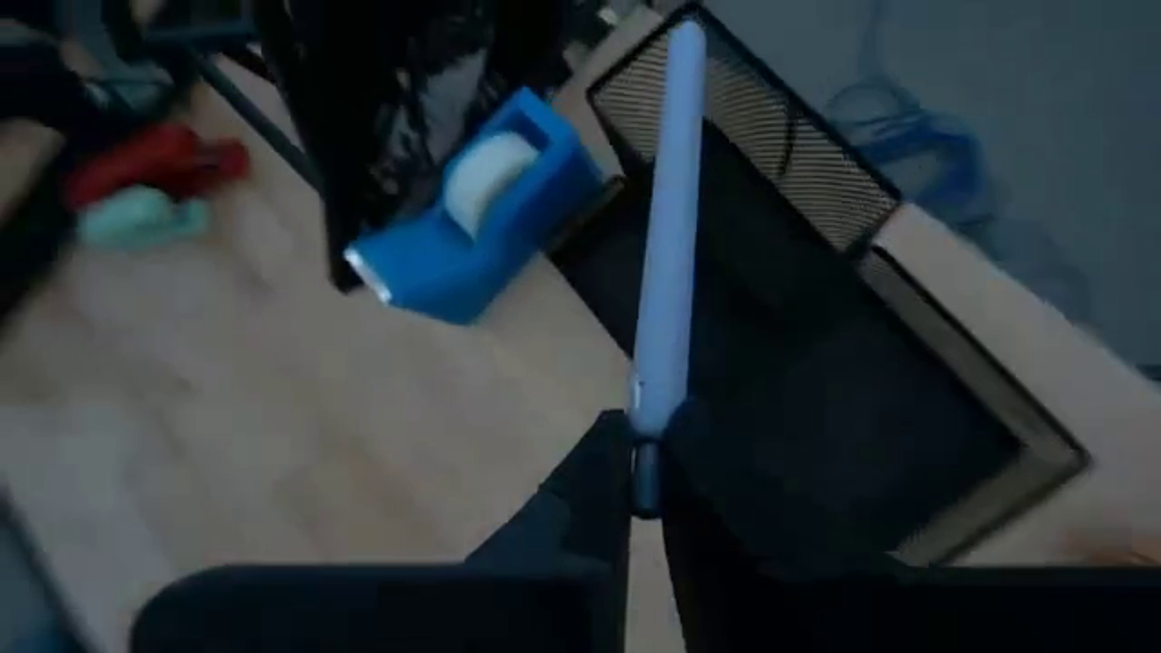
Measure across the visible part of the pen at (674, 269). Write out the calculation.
Real size ≈ 1.0 cm
Opposite edges: (643, 266), (695, 271)
Size in the image = √((695 − 643)² + (271 − 266)²) = 52 px
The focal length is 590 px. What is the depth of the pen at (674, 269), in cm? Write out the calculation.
Depth = focal length × real size / size in the image = 590 × 1.0 / 52 = 11.3 cm
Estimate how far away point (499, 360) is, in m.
0.476
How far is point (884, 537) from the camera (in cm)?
24.7
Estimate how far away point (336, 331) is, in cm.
52.3
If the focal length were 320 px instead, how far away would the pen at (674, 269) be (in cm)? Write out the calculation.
Depth = focal length × real size / size in the image = 320 × 1.0 / 52 = 6.2 cm
